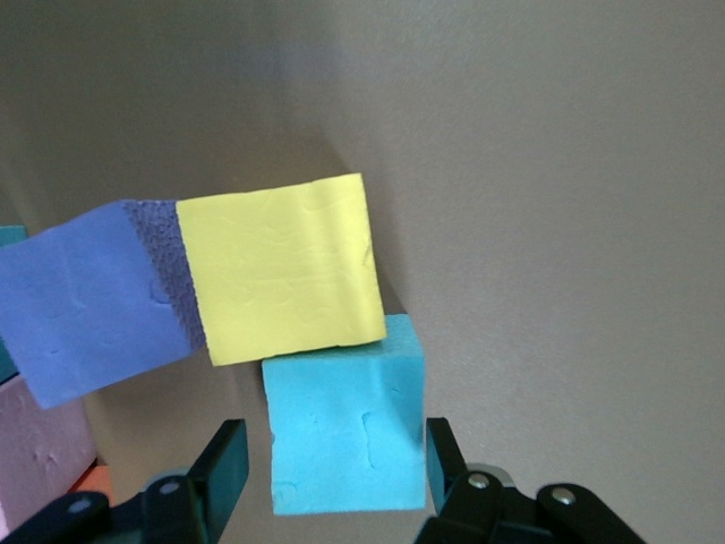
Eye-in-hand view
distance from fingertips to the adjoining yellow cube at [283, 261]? 0.068 m
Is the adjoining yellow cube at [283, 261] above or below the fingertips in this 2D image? above
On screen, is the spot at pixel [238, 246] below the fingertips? no
